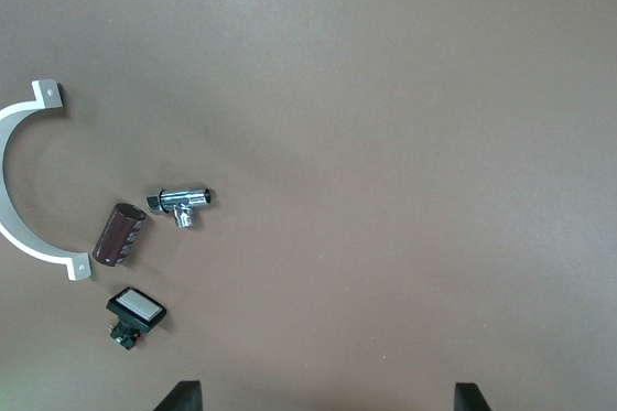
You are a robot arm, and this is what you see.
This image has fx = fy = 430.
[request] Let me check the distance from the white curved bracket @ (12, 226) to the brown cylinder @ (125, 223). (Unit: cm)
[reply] 13.4 cm
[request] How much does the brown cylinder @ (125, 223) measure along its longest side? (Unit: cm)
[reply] 6.6 cm
